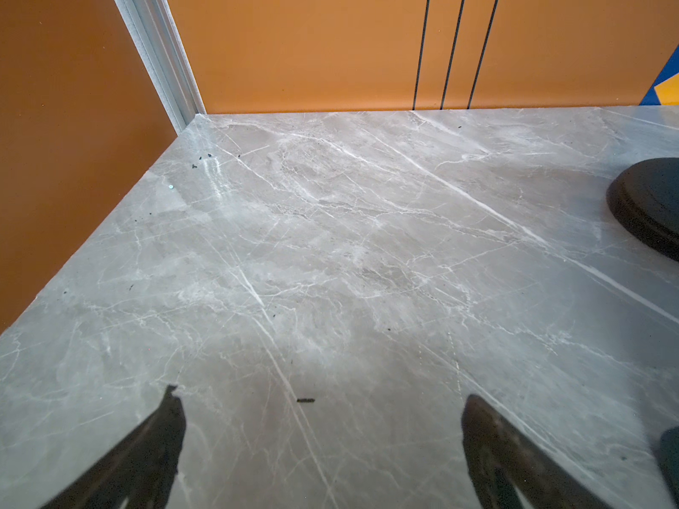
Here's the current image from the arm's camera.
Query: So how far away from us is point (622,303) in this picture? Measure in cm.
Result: 18.9
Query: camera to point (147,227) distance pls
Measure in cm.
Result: 25.5
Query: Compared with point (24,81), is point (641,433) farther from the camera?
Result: no
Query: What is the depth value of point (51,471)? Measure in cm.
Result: 14.3
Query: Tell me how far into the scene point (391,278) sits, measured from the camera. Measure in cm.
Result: 20.9
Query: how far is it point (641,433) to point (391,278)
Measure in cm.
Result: 14.0
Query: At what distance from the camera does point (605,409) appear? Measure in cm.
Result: 15.3
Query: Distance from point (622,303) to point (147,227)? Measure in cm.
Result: 36.6
